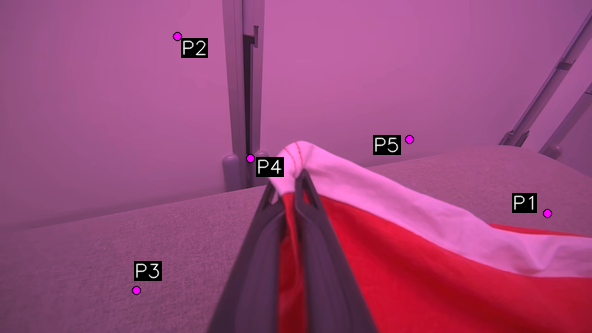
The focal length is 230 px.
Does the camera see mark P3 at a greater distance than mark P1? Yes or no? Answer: no
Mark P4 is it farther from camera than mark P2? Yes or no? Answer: yes
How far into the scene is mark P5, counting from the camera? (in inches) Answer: Approximately 27.0 inches.
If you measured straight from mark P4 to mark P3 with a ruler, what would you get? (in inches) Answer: About 15.6 inches apart.
